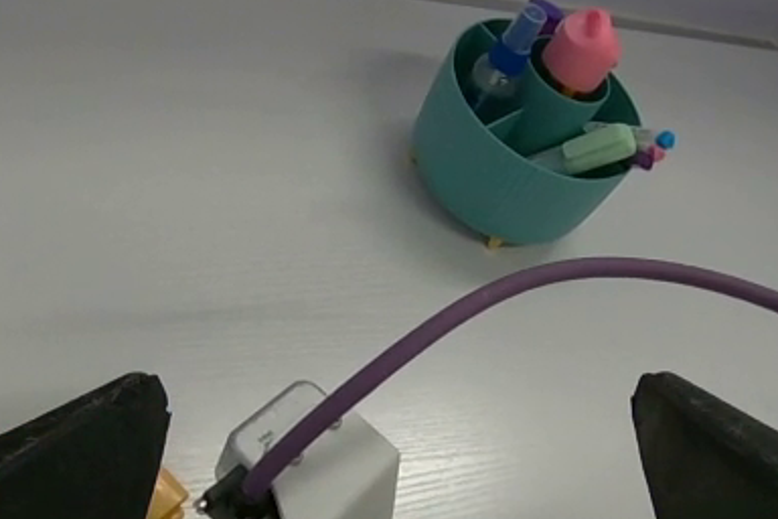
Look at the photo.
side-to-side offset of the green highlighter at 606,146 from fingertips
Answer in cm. 12.0 centimeters to the right, more or less.
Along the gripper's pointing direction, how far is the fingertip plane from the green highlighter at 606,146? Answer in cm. Around 31.4 centimeters forward.
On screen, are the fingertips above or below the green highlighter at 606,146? In the image, the fingertips are below the green highlighter at 606,146.
